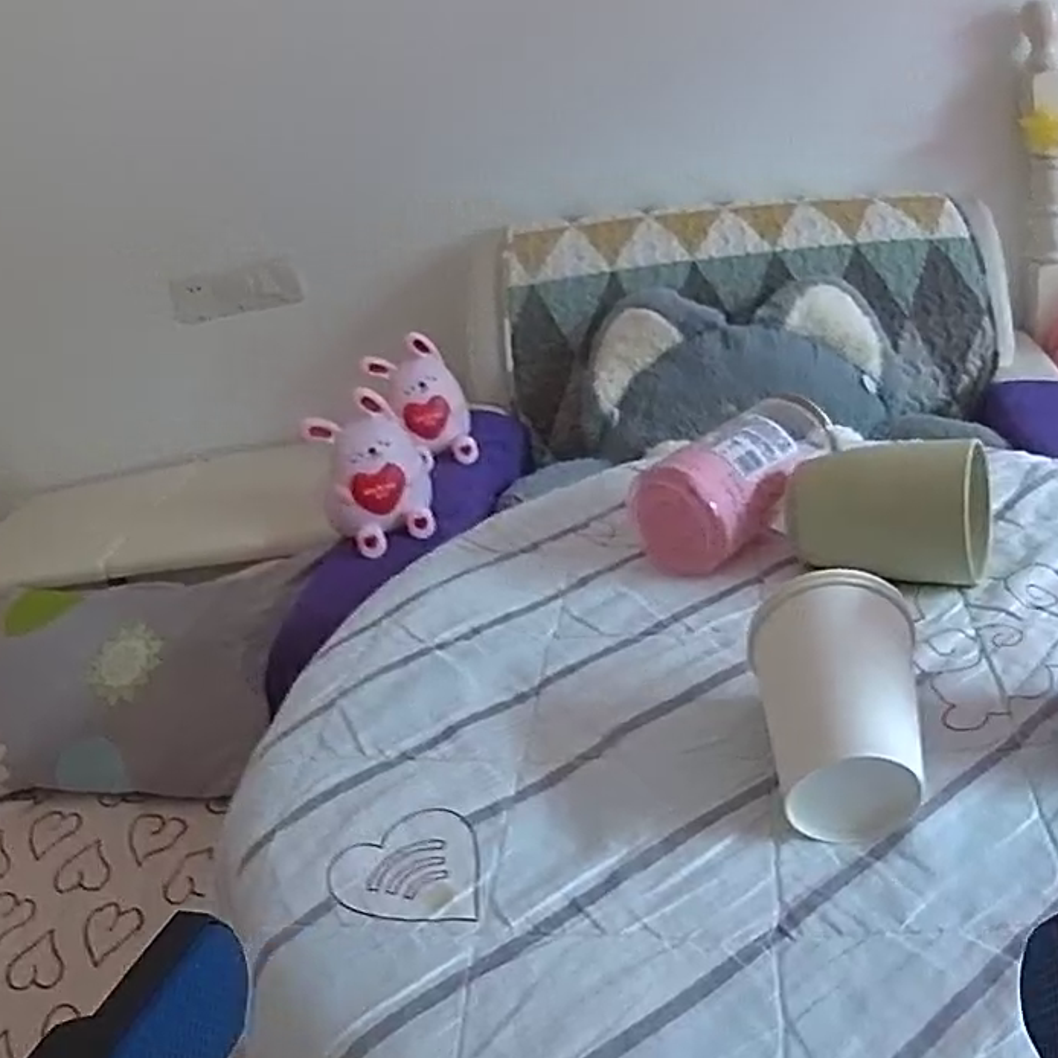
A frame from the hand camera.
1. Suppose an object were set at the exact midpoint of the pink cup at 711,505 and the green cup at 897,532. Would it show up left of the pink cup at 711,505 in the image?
No
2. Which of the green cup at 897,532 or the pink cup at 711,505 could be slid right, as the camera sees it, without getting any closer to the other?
The green cup
